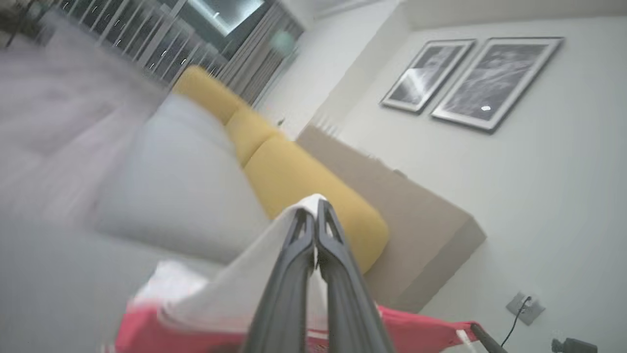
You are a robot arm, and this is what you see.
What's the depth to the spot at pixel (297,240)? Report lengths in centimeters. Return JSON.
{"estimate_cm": 8.4}

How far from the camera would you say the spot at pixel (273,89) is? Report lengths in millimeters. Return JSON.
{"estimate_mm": 3342}

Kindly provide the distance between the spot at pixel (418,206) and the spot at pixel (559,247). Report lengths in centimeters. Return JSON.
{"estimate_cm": 51.9}

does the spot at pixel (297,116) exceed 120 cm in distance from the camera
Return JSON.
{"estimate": true}

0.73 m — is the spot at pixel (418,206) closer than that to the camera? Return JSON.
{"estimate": false}

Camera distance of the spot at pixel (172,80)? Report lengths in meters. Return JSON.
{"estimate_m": 3.472}

